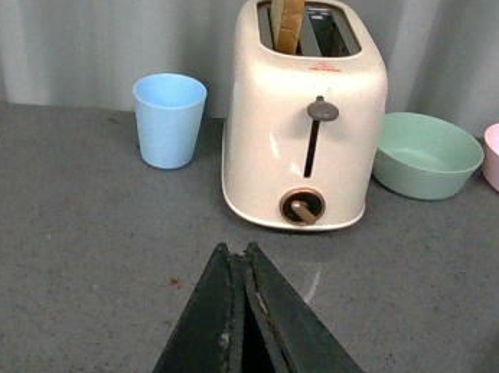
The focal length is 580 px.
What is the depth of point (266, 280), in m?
0.086
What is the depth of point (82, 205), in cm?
56.2
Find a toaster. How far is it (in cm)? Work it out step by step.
Pixel: (303, 124)
Endpoints: (229, 105), (381, 122)
Size in the image = sqrt((381 - 229)**2 + (122 - 105)**2) = 153 px
Physical size ~ 12.7 cm
Distance from the camera = focal length * physical size / size in the image = 580 * 12.7 / 153 = 48.1 cm
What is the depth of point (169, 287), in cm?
47.2
